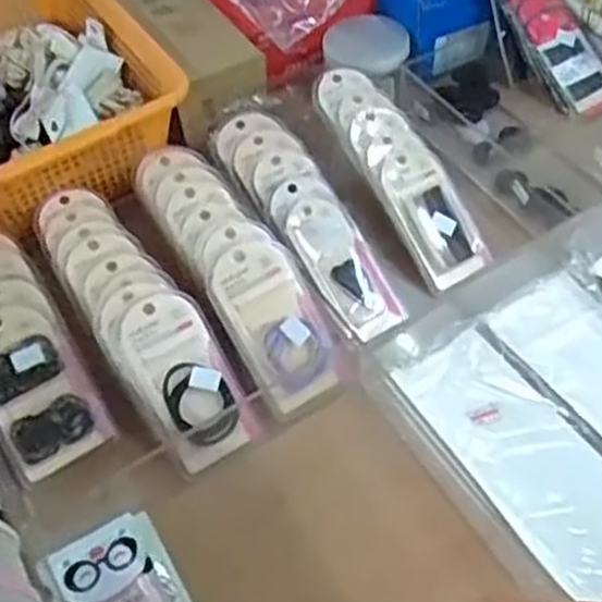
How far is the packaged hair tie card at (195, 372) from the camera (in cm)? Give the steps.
Edge pixels: (135, 302), (224, 458)
Actual span ≈ 14.2 cm
Apparent span = √((224 - 135)² + (458 - 302)²) = 180 px
Focal length ≈ 810 px
Depth = focal length · actual span / apparent span = 810 · 14.2 / 180 = 63.9 cm
